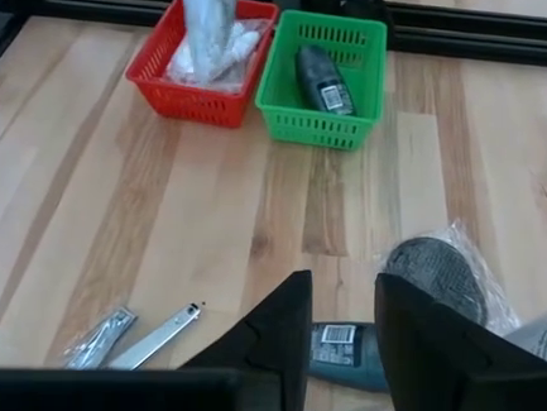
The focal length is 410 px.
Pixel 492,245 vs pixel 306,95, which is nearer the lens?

Pixel 492,245 and pixel 306,95 differ in depth, and the closer of them is pixel 492,245.

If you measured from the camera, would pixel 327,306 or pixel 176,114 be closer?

Between pixel 327,306 and pixel 176,114, the lens is nearest to pixel 327,306.

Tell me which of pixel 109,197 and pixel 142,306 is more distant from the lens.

Between pixel 109,197 and pixel 142,306, the more distant from the lens is pixel 109,197.

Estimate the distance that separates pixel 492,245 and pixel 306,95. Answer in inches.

The straight-line distance between pixel 492,245 and pixel 306,95 is 9.1 inches.

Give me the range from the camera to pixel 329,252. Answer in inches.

Relative to the camera, pixel 329,252 sits at a depth of 13.8 inches.

